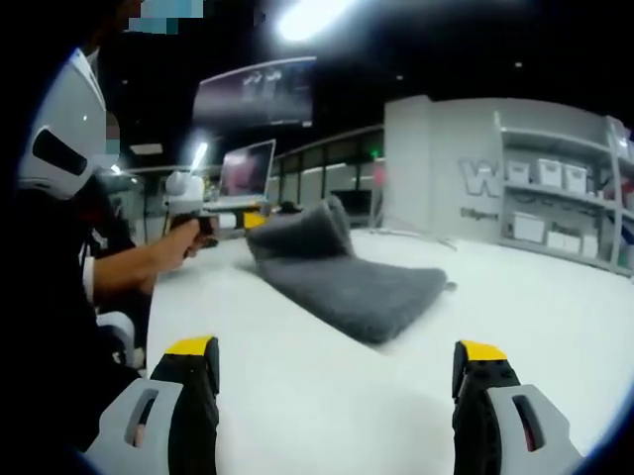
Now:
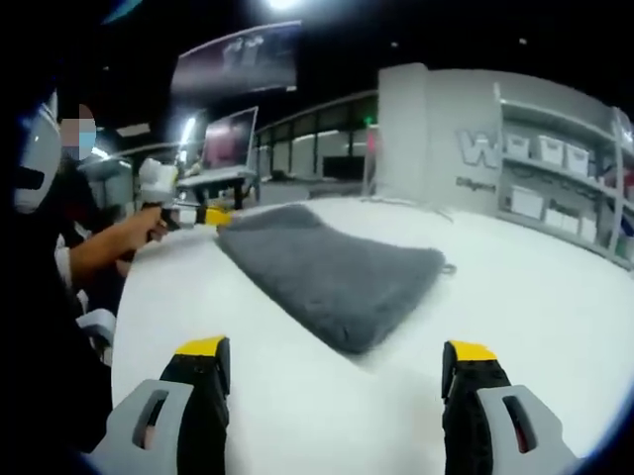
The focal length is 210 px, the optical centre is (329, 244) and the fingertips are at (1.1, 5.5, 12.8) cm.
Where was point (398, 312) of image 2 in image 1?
[408, 315]
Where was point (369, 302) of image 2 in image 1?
[384, 307]
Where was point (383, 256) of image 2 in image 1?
[392, 273]
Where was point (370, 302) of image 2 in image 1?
[385, 307]
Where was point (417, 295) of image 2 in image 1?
[422, 306]
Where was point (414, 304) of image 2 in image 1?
[421, 311]
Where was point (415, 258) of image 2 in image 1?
[420, 276]
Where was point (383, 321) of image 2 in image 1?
[396, 320]
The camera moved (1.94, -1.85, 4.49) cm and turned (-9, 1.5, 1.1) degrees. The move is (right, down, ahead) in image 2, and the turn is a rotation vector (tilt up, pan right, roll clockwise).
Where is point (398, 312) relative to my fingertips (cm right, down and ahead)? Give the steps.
In image 1: (408, 315)
Lens distortion: small
Corrected for the turn = (408, 315) rotated by (9, -1.5, -1.1) degrees = (400, 278)
Parallax in y = 278 - 312 = -34 px
Pixels from centre = 278 - 244 = 34 px
Depth = (focal length × move down - pixels from centre × move ahead) / parallax = (210 × (-1.85) - 34 × 4.49) / (-34) = (-388.5 - 152.66) / (-34) = -541.16 / (-34) = 15.9 cm
Right of the camera ≈ 5.6 cm
Down from the camera ≈ 5.5 cm
Offset = (right, down, depth) - fingertips = (5.6, 5.5, 15.9) - (1.1, 5.5, 12.8) = (4.5, 0.0, 3.1) cm
Between the fingers? no
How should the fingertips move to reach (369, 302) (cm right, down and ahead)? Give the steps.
In image 1: (384, 307)
Lens distortion: small
Corrected for the turn = (384, 307) rotated by (9, -1.5, -1.1) degrees = (377, 271)
Parallax in y = 271 - 302 = -31 px
Pixels from centre = 271 - 244 = 27 px
Depth = (focal length × move down - pixels from centre × move ahead) / parallax = (210 × (-1.85) - 27 × 4.49) / (-31) = (-388.5 - 121.23) / (-31) = -509.73 / (-31) = 16.4 cm
Right of the camera ≈ 3.3 cm
Down from the camera ≈ 4.7 cm
Offset = (right, down, depth) - fingertips = (3.3, 4.7, 16.4) - (1.1, 5.5, 12.8) = (2.2, -0.8, 3.6) cm
Between the fingers? no
